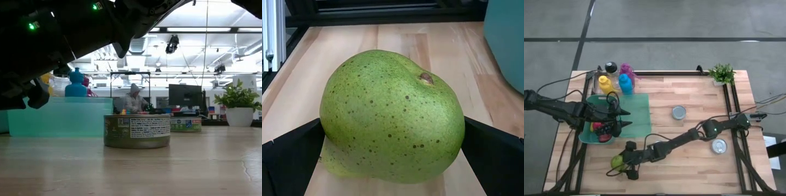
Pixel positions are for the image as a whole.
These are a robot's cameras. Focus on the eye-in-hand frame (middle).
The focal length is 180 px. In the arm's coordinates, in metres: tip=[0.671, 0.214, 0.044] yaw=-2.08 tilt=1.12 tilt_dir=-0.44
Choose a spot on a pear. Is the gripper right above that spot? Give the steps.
Pear: at (392, 116)
Where the gripper would land: (394, 126)
Offset right in the image ≈ 0.000 m
Offset up in the image ≈ -0.015 m, after correcting for the viewing angle (in raw pixels, the point is above the landing spot)
Image right, in the arm's axes = (cos(yaw), sin(yaw)) = (cos(-2.08), sin(-2.08)) = (-0.487, -0.873)
Image up, in the arm's axes = (-sin(yaw), cos(yaw)) = (0.873, -0.487)
Move = offset right · image right + offset up · image up = 0.000 · (-0.487, -0.873) + (-0.015) · (0.873, -0.487) = (-0.013, 0.007) m
New position = tip + move = (0.671, 0.214) + (-0.013, 0.007) = (0.658, 0.221) m
Distance to move = √((-0.013)² + 0.007²) = 0.015 m
Lined up (within 0.02 m)? 0.015 < 0.02, so yes
